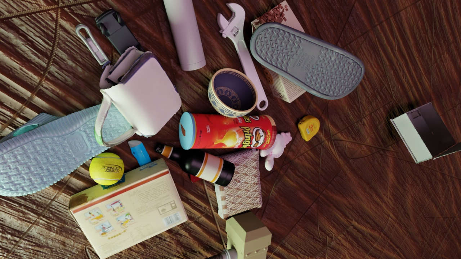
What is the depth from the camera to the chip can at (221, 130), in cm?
76.1
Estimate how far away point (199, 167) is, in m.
0.72
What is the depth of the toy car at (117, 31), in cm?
60.6
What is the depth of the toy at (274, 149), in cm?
87.6
